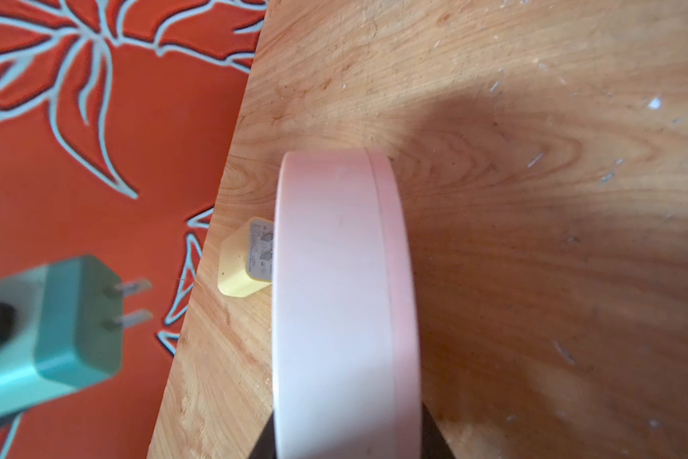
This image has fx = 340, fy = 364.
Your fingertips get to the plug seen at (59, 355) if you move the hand 9.2 centimetres left, 0.7 centimetres up and 1.5 centimetres forward.
